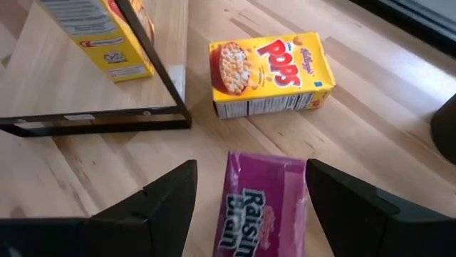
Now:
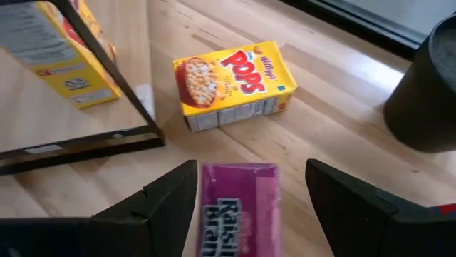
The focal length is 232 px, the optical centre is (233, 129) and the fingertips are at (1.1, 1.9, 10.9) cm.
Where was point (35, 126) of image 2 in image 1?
[74, 95]
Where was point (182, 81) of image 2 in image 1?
[216, 66]
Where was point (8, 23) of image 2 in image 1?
out of view
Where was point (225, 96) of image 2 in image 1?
[257, 86]
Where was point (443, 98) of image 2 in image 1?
out of view
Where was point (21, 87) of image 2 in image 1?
[66, 56]
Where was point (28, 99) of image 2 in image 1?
[70, 68]
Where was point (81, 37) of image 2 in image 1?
[122, 12]
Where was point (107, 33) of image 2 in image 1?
[148, 10]
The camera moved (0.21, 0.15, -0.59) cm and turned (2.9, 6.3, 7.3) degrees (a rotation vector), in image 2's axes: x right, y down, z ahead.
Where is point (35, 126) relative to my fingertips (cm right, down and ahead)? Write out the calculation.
Match in image 1: (74, 95)
Lens distortion: small
Without the rotation = (74, 95) rotated by (-2.9, -6.3, -7.3) degrees = (31, 128)
Shift in x = 31 - 35 = -4 px, too small to triangulate
Depth by eye ~ 21.8 cm
Right of the camera ~ -18.8 cm
Down from the camera ~ -0.2 cm
Offset = (right, down, depth) - fingertips = (-18.8, -0.2, 21.8) - (1.1, 1.9, 10.9) = (-19.9, -2.1, 10.9) cm
Would closing now pinch that exact spot? no
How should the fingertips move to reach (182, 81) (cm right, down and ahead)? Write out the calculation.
Match in image 1: (216, 66)
Lens distortion: small
Without the rotation = (216, 66) rotated by (-2.9, -6.3, -7.3) degrees = (183, 82)
Shift in x = 183 - 182 = 1 px, too small to triangulate
Depth by eye ~ 24.0 cm
Right of the camera = (x - centre x) * depth / focal length = (182 - 233) * 24.0 / 232 = -5.3 cm
Down from the camera = (y - centre y) * depth / focal length = (81 - 129) * 24.0 / 232 = -5.0 cm
Offset = (right, down, depth) - fingertips = (-5.3, -5.0, 24.0) - (1.1, 1.9, 10.9) = (-6.4, -6.9, 13.1) cm
Would closing now pinch that exact spot? no
